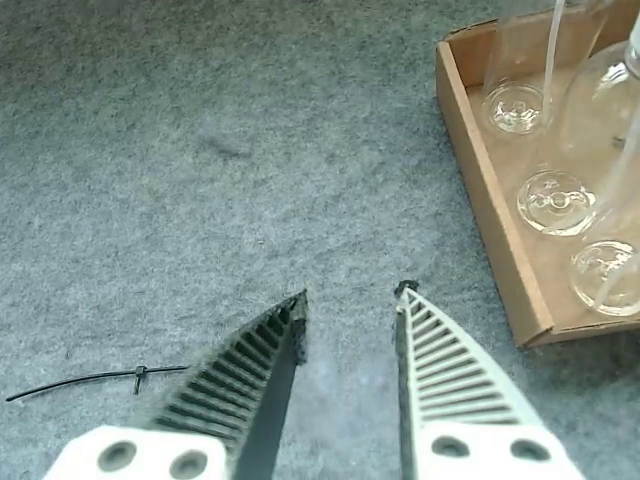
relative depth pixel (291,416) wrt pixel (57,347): -3.5cm
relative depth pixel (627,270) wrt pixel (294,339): 8.7cm
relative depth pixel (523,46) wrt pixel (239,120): -4.8cm
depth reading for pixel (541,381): 20.2cm
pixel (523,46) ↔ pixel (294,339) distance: 20.5cm
